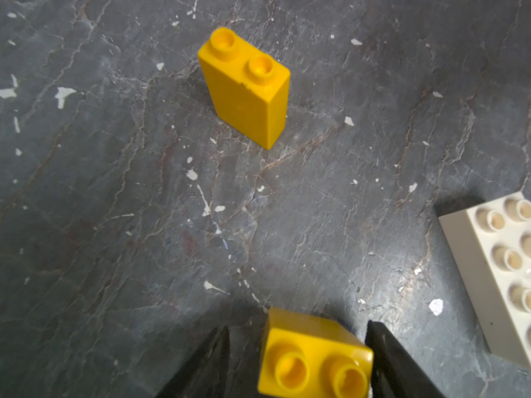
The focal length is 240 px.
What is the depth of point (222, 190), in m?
0.113
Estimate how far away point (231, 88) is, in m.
0.090
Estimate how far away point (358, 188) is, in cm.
12.2
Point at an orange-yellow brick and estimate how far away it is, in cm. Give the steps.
Position in the image: (316, 362)
Edges: (261, 349), (371, 371)
Apparent size = sqrt((371 - 261)^2 + (371 - 349)^2) = 112 px
Actual size ≈ 3.2 cm
Distance = focal length * actual size / apparent size = 240 * 3.2 / 112 = 6.9 cm
